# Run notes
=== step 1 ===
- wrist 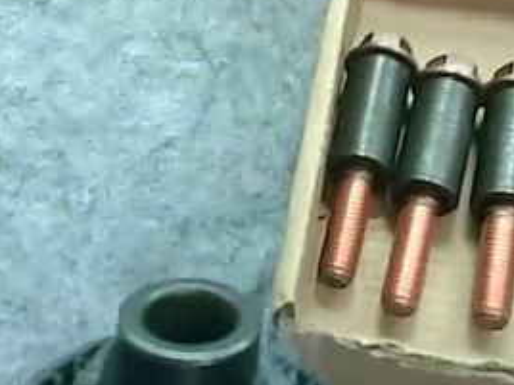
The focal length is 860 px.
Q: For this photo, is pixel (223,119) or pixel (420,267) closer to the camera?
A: pixel (420,267)
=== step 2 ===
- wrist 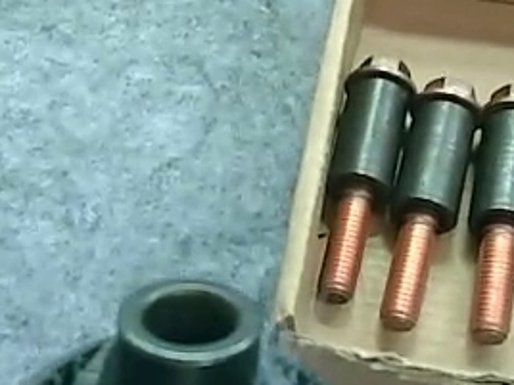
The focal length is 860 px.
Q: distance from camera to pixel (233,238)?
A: 24 cm
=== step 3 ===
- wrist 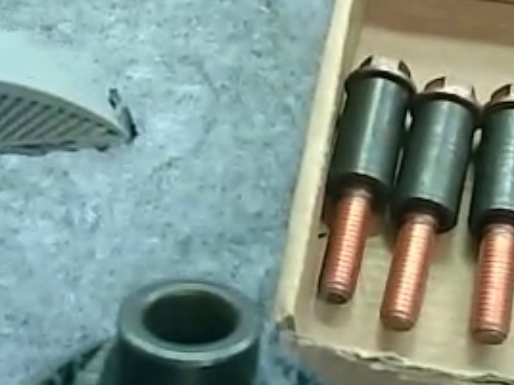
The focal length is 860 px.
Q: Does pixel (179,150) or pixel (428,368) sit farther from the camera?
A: pixel (179,150)
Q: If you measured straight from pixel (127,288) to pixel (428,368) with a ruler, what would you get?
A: 9 cm
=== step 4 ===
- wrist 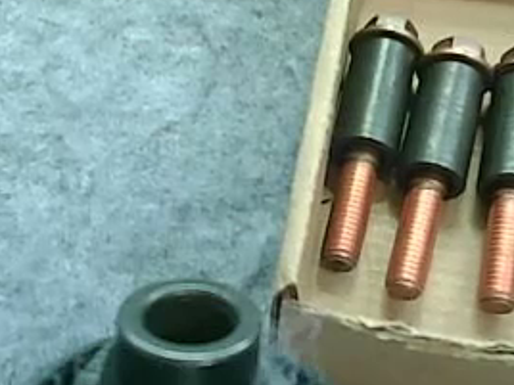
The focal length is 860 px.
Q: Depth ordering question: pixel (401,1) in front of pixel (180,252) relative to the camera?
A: no
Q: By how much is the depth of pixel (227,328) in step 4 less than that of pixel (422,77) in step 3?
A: 15 cm
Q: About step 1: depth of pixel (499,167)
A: 23 cm
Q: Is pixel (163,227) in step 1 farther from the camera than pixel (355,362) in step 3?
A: yes
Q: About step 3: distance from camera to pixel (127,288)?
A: 23 cm
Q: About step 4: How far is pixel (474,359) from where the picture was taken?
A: 16 cm
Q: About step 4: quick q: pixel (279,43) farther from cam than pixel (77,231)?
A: yes
